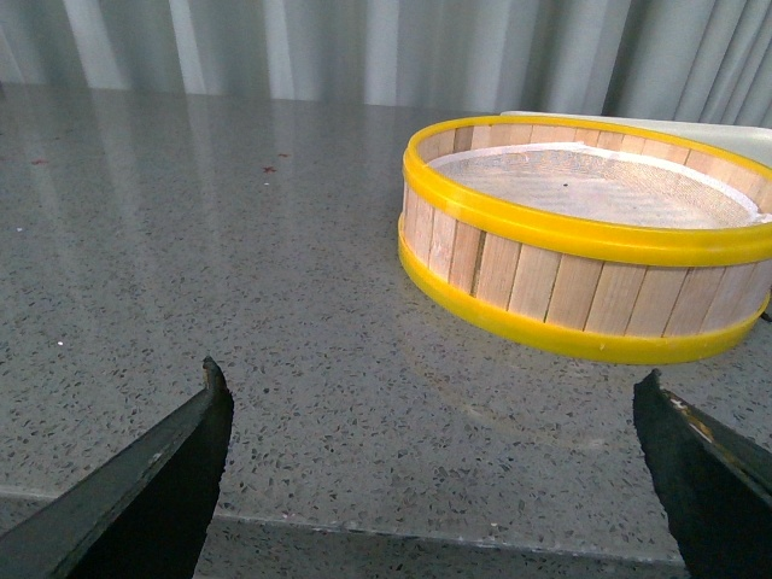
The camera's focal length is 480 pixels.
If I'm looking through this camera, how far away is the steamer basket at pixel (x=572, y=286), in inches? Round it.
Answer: 8 in
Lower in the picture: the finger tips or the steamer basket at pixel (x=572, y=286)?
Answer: the finger tips
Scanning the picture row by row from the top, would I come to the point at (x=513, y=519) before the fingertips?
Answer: no
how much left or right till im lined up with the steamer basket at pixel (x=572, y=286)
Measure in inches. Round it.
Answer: 3 in to the right
